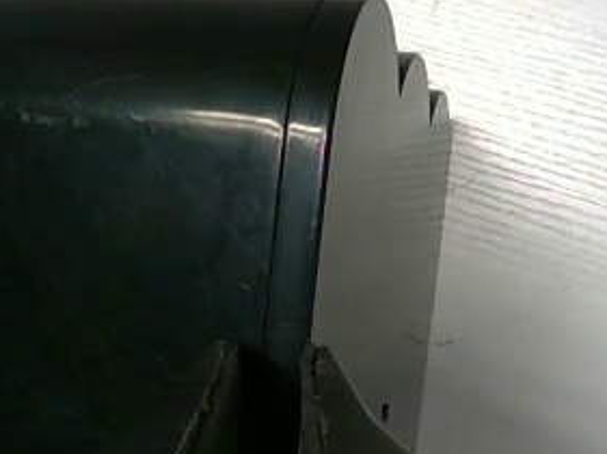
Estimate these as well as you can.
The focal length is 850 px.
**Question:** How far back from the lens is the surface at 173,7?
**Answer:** 0.166 metres

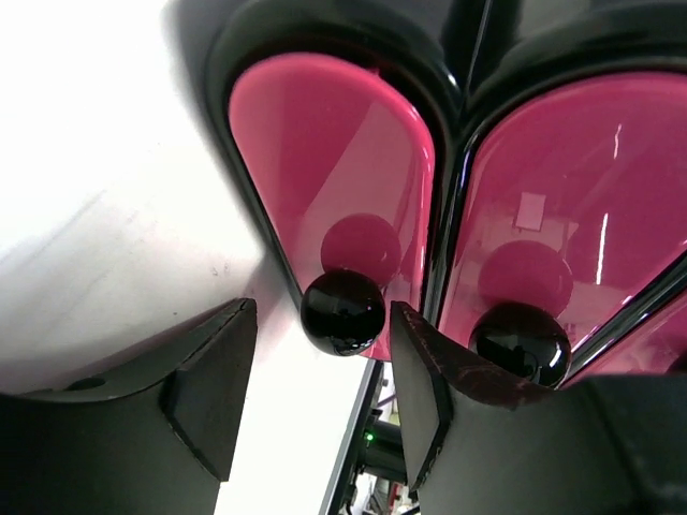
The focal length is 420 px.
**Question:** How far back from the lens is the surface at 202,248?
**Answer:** 0.112 metres

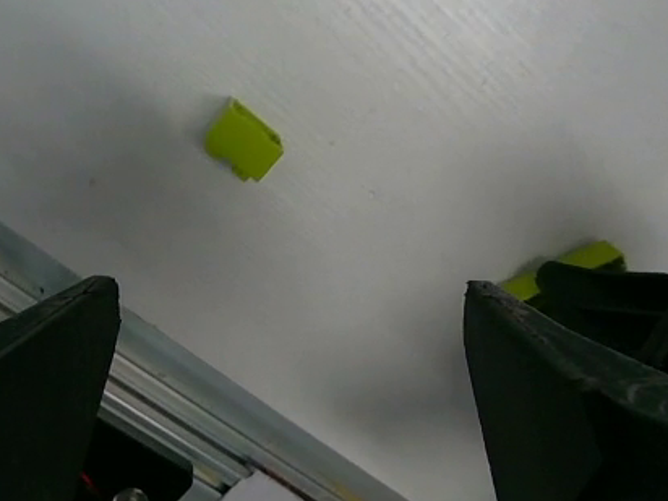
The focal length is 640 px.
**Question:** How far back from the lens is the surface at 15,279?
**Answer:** 0.323 metres

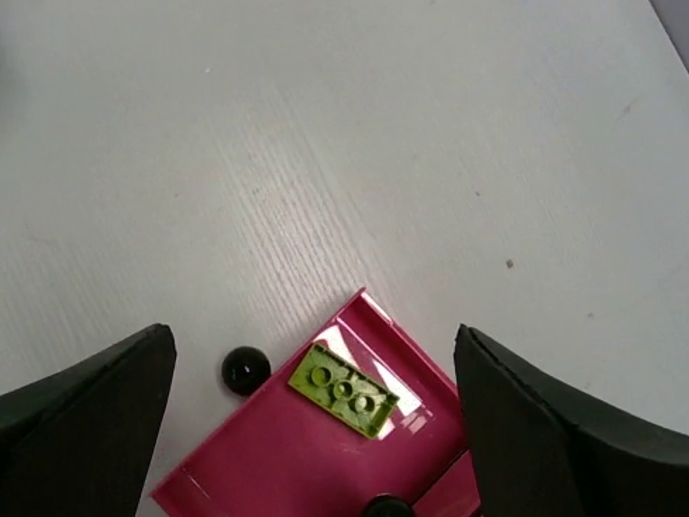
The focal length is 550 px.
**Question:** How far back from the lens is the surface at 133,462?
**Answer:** 0.121 metres

